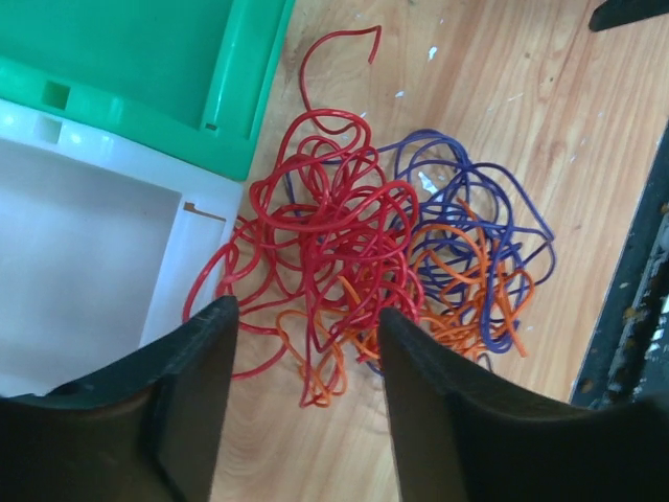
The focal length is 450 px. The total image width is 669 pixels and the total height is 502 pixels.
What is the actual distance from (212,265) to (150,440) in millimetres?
103

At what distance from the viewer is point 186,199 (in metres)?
0.16

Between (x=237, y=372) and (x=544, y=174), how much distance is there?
0.19 meters

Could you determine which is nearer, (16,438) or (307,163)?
(16,438)

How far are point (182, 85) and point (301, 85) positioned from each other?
0.177 ft

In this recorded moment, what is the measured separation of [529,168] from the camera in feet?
0.78

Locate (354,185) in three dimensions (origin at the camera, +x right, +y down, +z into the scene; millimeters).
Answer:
(9, -31, 218)

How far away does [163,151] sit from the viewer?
0.14m

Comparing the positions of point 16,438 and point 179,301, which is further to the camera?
point 179,301

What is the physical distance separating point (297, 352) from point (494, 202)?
0.13m

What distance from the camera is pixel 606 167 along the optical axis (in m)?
0.25

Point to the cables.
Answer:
[370,246]

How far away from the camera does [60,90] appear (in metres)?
0.12

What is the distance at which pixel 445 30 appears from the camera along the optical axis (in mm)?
224

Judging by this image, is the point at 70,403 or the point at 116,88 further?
the point at 116,88

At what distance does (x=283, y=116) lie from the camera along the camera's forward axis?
0.21 meters

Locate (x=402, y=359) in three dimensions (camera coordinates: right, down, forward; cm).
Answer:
(1.6, 2.6, 11.0)

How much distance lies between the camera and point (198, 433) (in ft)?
0.33
